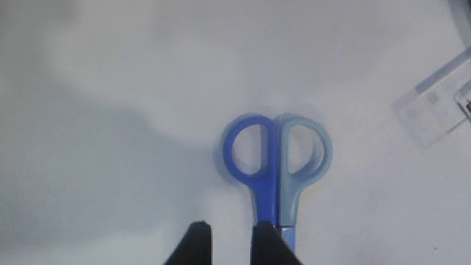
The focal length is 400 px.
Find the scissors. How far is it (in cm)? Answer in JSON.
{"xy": [277, 188], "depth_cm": 19.7}
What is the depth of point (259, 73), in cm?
20.0
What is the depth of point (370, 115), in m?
0.21
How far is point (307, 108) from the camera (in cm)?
20.3
